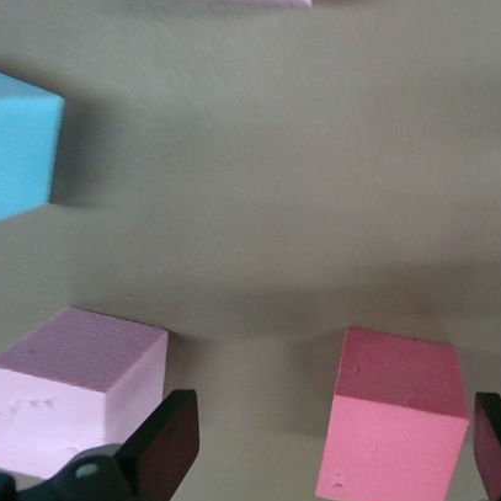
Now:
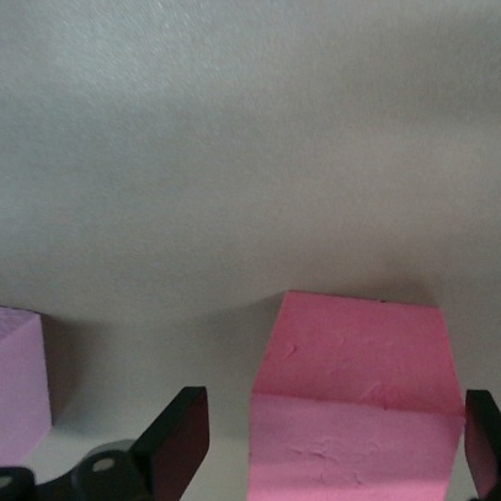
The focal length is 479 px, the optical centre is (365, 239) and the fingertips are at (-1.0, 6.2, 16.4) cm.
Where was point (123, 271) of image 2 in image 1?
[234, 305]
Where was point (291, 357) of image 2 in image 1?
[355, 375]
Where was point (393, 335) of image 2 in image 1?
[422, 363]
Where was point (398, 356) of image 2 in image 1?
[425, 378]
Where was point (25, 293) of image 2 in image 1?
[159, 314]
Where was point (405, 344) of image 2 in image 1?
[430, 369]
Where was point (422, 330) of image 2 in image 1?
[442, 361]
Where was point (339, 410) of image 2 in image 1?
[388, 411]
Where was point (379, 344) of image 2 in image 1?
[413, 368]
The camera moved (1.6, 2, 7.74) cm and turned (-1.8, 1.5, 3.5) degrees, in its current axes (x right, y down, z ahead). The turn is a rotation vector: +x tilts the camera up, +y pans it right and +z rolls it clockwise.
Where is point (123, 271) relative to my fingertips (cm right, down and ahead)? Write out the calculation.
In image 1: (234, 305)
Lens distortion: small
Corrected for the turn = (234, 305) rotated by (1.8, -1.5, -3.5) degrees = (225, 298)
Parallax in x = 225 - 123 = 102 px
Pixels from centre = 225 - 365 = -140 px
Depth = (focal length * move right - pixels from centre * move ahead) / parallax = (479 * 1.6 - (-140) * 7.74) / 102 = (766.4 - (-1083.6)) / 102 = 1850 / 102 = 18.1 cm
Right of the camera = (x - centre x) * depth / focal length = (123 - 365) * 18.1 / 479 = -9.1 cm
Down from the camera = (y - centre y) * depth / focal length = (271 - 239) * 18.1 / 479 = 1.2 cm
Offset = (right, down, depth) - fingertips = (-9.1, 1.2, 18.1) - (-1.0, 6.2, 16.4) = (-8.1, -5.0, 1.7) cm
If I closed now, would that point be between the fingertips? no
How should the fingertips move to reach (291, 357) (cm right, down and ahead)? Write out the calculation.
In image 1: (355, 375)
Lens distortion: small
Corrected for the turn = (355, 375) rotated by (1.8, -1.5, -3.5) degrees = (350, 360)
Parallax in x = 350 - 291 = 59 px
Pixels from centre = 350 - 365 = -15 px
Depth = (focal length * move right - pixels from centre * move ahead) / parallax = (479 * 1.6 - (-15) * 7.74) / 59 = (766.4 - (-116.1)) / 59 = 882.5 / 59 = 15.0 cm
Right of the camera = (x - centre x) * depth / focal length = (291 - 365) * 15.0 / 479 = -2.3 cm
Down from the camera = (y - centre y) * depth / focal length = (357 - 239) * 15.0 / 479 = 3.7 cm
Offset = (right, down, depth) - fingertips = (-2.3, 3.7, 15.0) - (-1.0, 6.2, 16.4) = (-1.3, -2.5, -1.4) cm
If I closed now, would that point be between the fingertips? no
